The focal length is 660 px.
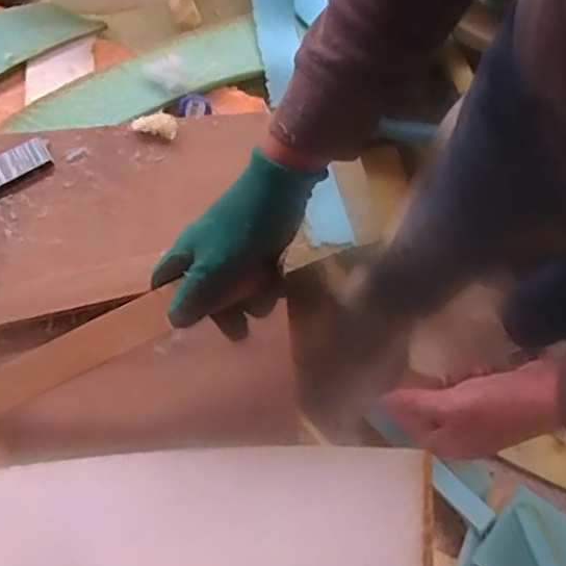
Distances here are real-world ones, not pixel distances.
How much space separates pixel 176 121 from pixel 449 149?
0.744 metres

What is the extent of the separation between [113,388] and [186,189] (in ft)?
0.668

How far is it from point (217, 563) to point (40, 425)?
195 mm

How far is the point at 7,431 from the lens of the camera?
59.4 centimetres

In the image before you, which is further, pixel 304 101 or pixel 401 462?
pixel 401 462

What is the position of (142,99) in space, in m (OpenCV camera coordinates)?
(-0.225, -0.295, 1.036)

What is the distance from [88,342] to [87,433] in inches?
3.13

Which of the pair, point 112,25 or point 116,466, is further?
point 112,25

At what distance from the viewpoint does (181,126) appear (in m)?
0.682

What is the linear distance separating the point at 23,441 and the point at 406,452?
0.336m

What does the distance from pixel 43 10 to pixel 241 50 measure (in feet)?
1.233

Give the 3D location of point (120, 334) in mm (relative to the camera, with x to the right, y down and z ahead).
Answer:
(-150, 46, 617)

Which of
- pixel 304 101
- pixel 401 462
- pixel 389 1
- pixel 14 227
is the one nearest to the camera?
pixel 389 1

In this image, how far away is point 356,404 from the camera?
1.371 metres

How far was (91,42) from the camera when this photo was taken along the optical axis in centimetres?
111.0

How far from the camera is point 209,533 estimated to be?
584 mm

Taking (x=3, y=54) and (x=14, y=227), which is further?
(x=3, y=54)

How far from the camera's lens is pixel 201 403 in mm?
623

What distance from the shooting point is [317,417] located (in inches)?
52.88

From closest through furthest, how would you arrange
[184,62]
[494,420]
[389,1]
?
[389,1] → [494,420] → [184,62]

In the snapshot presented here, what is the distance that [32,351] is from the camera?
616mm

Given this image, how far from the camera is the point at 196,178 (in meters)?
0.666

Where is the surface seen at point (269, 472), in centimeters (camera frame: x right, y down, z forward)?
(-1.1, 16.8, 60.6)
